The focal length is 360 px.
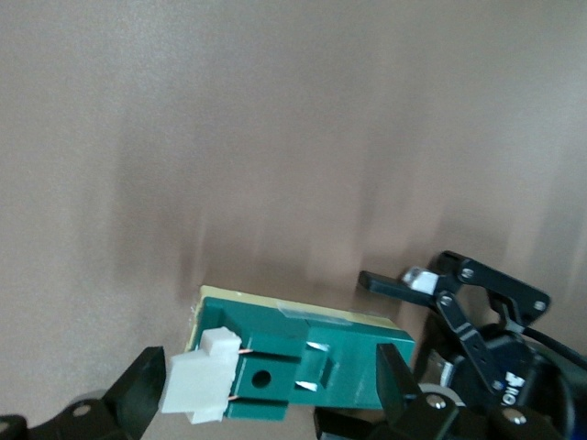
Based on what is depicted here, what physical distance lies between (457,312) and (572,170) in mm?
147

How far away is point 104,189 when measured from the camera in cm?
16.6

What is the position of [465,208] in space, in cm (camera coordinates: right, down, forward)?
(11.0, -0.8, 22.9)

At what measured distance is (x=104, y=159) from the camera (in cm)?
16.4

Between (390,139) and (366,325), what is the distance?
10.7 centimetres

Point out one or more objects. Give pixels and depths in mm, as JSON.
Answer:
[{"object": "switch", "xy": [303, 362], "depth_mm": 174}, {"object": "white toggle", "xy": [197, 378], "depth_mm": 142}]

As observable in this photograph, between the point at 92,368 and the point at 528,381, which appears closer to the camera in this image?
the point at 92,368

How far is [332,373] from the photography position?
180mm

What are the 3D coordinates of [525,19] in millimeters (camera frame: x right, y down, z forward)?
(142, -125, 218)

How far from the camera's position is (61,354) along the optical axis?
17.2cm

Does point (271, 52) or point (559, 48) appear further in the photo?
point (559, 48)

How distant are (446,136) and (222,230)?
0.145m

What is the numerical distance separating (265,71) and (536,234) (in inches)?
8.53

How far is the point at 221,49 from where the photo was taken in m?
0.171

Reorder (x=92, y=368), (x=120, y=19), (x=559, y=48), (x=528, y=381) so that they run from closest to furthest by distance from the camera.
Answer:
(x=120, y=19), (x=92, y=368), (x=528, y=381), (x=559, y=48)

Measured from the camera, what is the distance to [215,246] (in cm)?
18.6

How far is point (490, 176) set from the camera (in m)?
0.230

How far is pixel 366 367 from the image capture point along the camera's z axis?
188 millimetres
